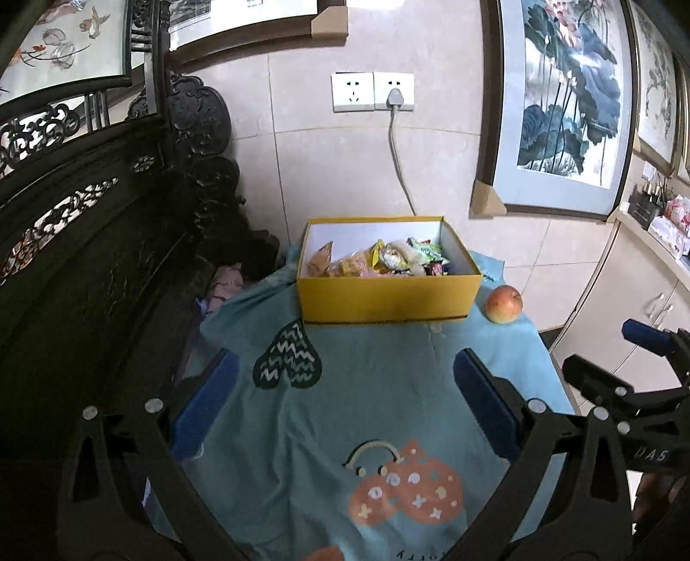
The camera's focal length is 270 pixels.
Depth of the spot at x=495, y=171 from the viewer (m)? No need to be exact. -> 0.52 metres
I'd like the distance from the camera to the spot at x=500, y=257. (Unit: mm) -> 718 millimetres
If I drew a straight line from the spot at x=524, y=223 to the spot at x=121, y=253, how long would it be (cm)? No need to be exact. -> 95 centimetres
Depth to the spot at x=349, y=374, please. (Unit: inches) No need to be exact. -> 16 inches
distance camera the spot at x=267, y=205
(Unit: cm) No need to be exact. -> 60 centimetres
